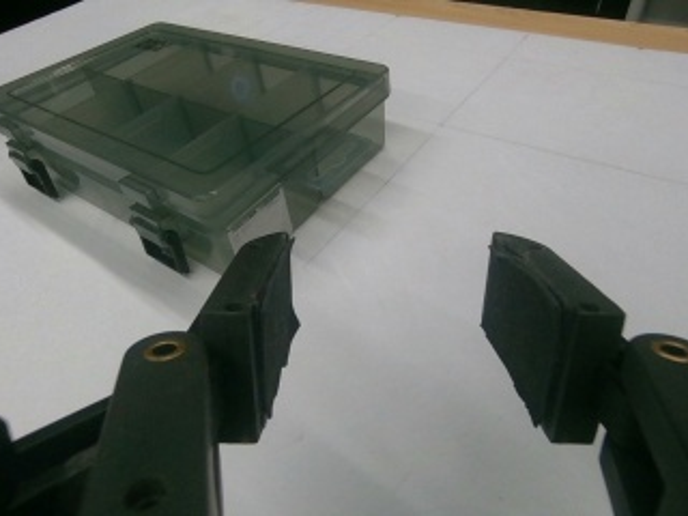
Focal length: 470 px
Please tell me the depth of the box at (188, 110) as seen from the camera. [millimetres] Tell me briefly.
Roughly 258 mm.

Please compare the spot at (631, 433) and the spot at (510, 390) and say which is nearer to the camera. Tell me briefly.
The spot at (631, 433) is closest.

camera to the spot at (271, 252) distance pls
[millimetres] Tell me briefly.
Roughly 95 mm.

